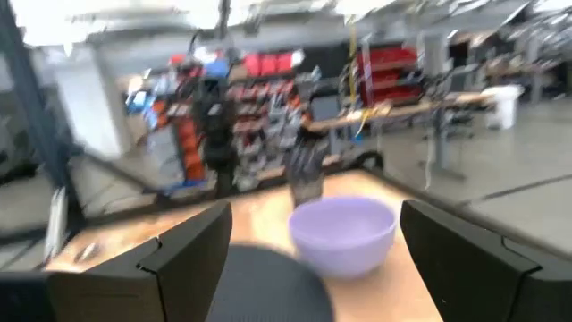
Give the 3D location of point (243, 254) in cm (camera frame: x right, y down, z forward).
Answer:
(-7.2, 15.1, 47.8)

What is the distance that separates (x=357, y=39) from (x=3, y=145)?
564.4 centimetres

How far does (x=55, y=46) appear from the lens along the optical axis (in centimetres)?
438.1

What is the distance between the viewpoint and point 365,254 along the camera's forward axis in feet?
1.111

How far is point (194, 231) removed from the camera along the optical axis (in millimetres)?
78

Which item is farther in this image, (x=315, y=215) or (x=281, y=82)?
(x=281, y=82)

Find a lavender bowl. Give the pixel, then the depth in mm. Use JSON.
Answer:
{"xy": [342, 231], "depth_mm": 454}

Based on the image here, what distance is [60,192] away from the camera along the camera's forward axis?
2.118 feet

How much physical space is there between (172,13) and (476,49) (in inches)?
193.61

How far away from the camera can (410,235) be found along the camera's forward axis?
99 millimetres

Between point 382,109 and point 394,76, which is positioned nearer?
point 382,109

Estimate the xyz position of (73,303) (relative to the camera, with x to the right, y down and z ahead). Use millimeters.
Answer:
(-29, 19, 39)

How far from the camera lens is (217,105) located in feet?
1.909

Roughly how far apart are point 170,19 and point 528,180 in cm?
502.2

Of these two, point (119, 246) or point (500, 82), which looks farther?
point (500, 82)

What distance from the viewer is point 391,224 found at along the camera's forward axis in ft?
1.230

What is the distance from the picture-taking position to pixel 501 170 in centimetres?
280.3

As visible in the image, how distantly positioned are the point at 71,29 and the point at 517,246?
18.281 feet
